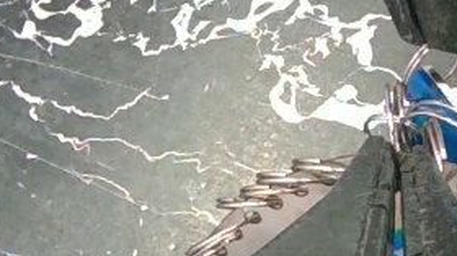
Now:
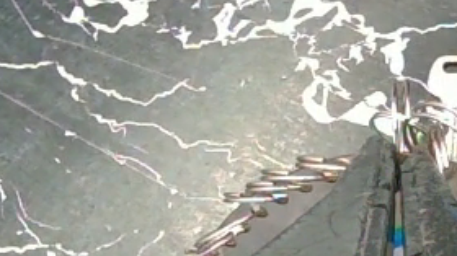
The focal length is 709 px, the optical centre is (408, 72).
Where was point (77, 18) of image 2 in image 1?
[29, 33]
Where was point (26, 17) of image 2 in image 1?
out of view
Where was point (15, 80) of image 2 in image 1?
out of view
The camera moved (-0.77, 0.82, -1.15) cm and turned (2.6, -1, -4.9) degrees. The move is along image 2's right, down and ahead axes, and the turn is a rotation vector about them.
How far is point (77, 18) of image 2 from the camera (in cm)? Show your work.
Match in image 1: (29, 33)
Lens distortion: small
With the camera's turn undone = (29, 33) rotated by (-2.6, 1, 4.9) degrees = (49, 34)
Disparity in x = 49 − 77 = -28 px
Pixels from centre = 49 − 408 = -359 px
Depth = (focal length × move right − pixels from centre × move ahead) ÷ disparity = (709 × (-0.77) − (-359) × (-1.15)) ÷ (-28) = (-545.93 − 412.85) ÷ (-28) = -958.78 ÷ (-28) = 34.2 cm
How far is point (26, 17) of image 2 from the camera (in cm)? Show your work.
Match in image 1: out of view, so can't triangulate
Depth by eye ≈ 33.8 cm
